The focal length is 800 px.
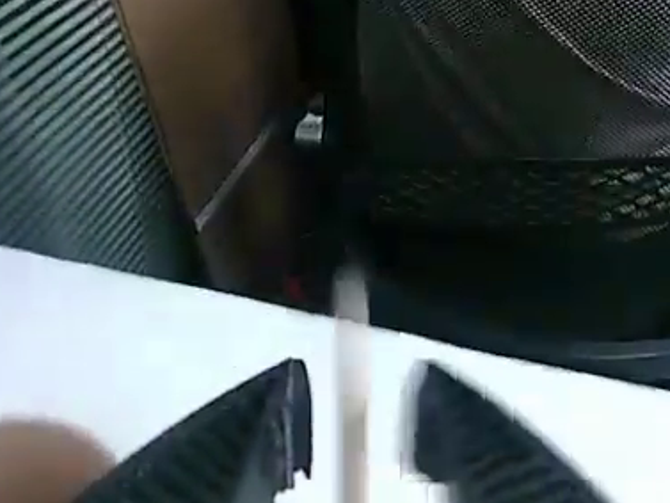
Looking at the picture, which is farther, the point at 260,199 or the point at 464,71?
the point at 260,199

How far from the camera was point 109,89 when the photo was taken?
108.3 cm

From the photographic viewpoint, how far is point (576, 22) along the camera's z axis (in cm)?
60.6

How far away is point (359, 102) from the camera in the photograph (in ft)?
2.364

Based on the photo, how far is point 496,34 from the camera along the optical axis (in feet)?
2.080

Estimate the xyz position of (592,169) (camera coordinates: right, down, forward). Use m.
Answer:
(0.231, -0.073, 0.710)

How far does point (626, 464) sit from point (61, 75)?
0.845 meters

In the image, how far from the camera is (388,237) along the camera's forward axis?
0.807 m

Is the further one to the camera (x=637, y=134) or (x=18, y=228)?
(x=18, y=228)

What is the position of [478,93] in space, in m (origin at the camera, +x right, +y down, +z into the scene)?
(0.123, -0.135, 0.682)

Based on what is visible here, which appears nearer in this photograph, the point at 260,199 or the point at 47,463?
the point at 47,463

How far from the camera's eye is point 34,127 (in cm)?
99.7

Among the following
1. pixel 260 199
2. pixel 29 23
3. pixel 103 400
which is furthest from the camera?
pixel 260 199

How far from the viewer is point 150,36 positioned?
3.535ft

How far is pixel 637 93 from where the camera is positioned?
64.9 centimetres

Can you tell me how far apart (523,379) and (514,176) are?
31.5 centimetres

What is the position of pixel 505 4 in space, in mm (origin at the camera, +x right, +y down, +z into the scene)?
(131, -189, 610)

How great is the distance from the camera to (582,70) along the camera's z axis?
0.640 m

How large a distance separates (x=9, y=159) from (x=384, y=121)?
500 mm

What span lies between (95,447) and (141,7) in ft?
3.045

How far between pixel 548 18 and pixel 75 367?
423 mm

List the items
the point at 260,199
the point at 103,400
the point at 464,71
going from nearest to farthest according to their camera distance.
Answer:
the point at 103,400 < the point at 464,71 < the point at 260,199

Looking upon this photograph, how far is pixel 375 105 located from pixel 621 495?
0.423 m
